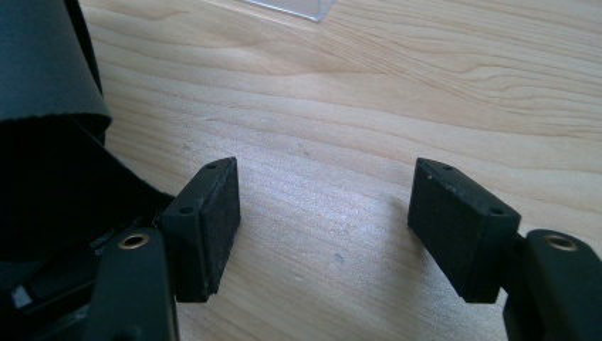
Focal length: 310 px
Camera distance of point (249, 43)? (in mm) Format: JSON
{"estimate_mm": 154}
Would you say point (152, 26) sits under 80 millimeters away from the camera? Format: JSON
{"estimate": false}
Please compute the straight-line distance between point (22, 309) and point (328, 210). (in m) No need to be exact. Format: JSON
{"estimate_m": 0.09}
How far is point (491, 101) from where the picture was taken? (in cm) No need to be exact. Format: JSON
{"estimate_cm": 14}
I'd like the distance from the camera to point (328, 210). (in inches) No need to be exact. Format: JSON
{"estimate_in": 4}
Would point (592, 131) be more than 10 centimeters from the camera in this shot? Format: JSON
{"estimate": true}
